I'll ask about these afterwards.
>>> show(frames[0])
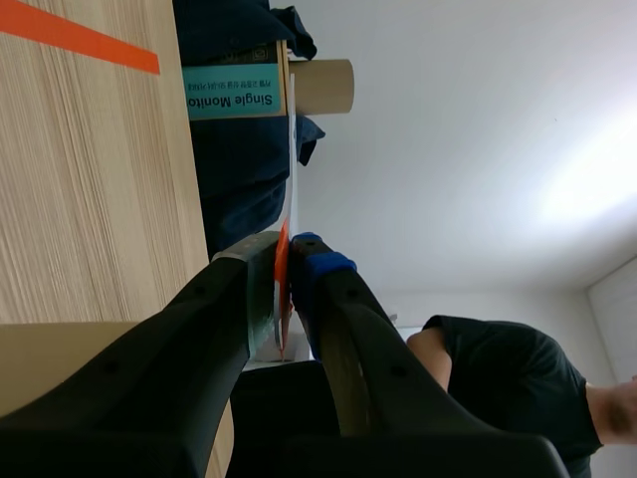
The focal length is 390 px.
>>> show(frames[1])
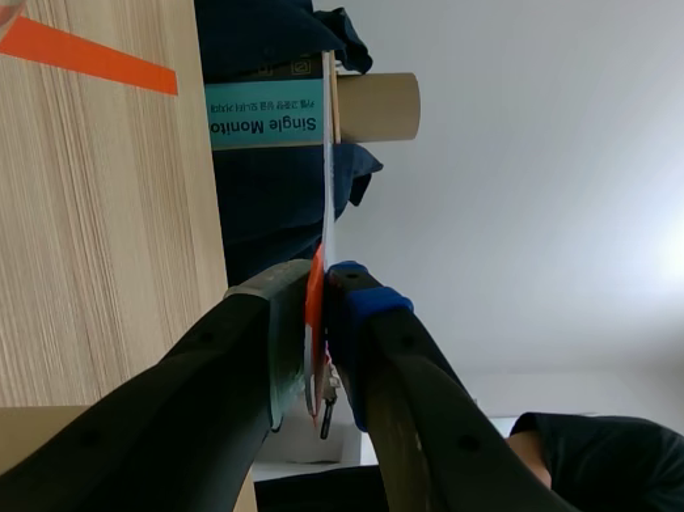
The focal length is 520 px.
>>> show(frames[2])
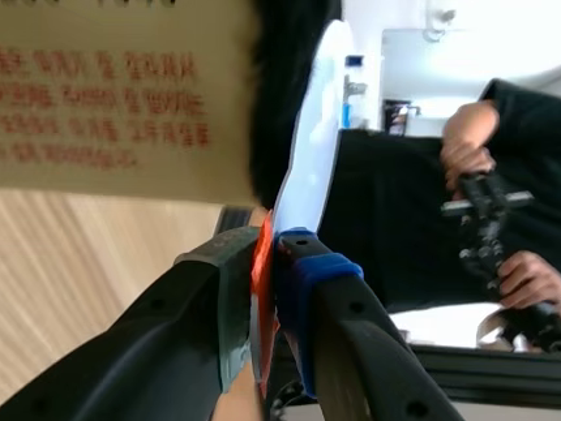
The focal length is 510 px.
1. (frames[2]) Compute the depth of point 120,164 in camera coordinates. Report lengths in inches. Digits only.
5.4
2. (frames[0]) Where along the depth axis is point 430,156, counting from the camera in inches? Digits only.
50.7
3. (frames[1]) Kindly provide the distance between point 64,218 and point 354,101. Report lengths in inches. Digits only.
14.6
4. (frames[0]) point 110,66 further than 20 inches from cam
no
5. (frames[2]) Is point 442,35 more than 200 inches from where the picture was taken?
no
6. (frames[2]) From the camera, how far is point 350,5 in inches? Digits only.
88.5
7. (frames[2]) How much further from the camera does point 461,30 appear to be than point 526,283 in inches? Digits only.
55.4
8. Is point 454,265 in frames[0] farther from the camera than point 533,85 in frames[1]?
yes
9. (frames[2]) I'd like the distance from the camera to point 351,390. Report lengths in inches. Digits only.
2.9
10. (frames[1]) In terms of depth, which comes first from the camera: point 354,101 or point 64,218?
point 64,218
